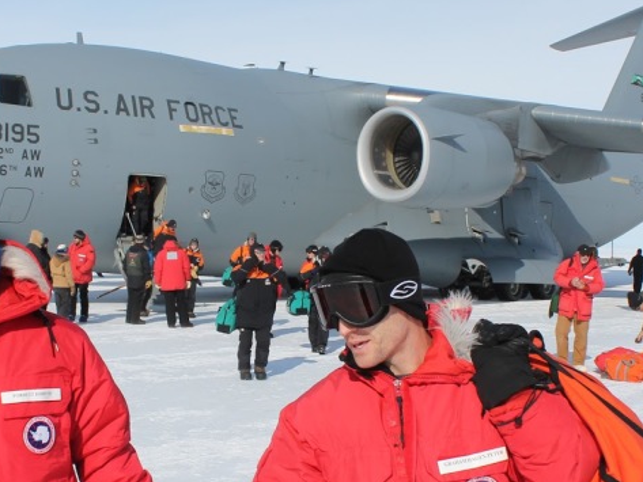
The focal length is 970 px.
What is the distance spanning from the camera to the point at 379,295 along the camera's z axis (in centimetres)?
196

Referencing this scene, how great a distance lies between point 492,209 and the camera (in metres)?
16.8

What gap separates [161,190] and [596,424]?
11802 millimetres

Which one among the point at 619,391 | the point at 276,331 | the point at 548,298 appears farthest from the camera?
the point at 548,298

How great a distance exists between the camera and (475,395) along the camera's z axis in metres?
1.93

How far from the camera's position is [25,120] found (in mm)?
11933

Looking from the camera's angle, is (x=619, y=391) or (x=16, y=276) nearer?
(x=16, y=276)

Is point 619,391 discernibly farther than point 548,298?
No

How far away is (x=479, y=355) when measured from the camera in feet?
6.20

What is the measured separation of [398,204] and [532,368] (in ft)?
40.5

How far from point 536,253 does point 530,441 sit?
1585 cm

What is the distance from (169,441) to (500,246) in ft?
38.4

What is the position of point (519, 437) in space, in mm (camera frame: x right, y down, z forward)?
(378, 376, 1837)

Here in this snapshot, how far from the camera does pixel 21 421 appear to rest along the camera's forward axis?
2.10 metres

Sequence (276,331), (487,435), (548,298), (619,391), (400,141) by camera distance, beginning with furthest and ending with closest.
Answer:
(548,298), (400,141), (276,331), (619,391), (487,435)

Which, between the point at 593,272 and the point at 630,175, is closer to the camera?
the point at 593,272

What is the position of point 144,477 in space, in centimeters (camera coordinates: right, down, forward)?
(-43, 57, 230)

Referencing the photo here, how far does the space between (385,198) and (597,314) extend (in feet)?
12.4

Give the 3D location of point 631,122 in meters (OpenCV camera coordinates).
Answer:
(4.52, -1.72, 14.26)

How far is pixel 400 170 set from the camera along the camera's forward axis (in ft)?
48.9

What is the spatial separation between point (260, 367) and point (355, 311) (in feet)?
22.1

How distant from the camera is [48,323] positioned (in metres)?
2.23

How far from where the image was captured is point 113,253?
13528 mm
